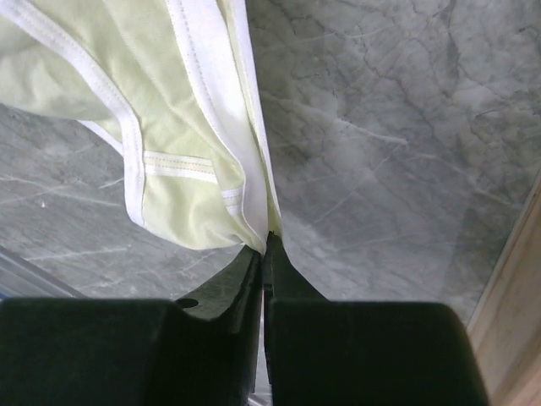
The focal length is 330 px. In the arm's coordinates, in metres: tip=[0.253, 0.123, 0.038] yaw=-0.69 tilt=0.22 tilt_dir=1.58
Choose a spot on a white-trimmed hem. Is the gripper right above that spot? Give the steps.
White-trimmed hem: pixel (245, 183)
Spot straight below the gripper: (275, 201)
Error right in the image ≈ -0.005 m
Error up in the image ≈ 0.037 m
Image right, in the arm's axes = (cos(yaw), sin(yaw)) = (cos(-0.69), sin(-0.69)) = (0.771, -0.637)
Image up, in the arm's axes = (-sin(yaw), cos(yaw)) = (0.637, 0.771)
Move = error right × image right + error up × image up = -0.005 × (0.771, -0.637) + 0.037 × (0.637, 0.771) = (0.020, 0.032) m
New position = tip + move = (0.253, 0.123) + (0.020, 0.032) = (0.273, 0.155) m
Length of the move = √(0.020² + 0.032²) = 0.038 m
Lined up (within 0.02 m)? 0.038 ≥ 0.02, so no
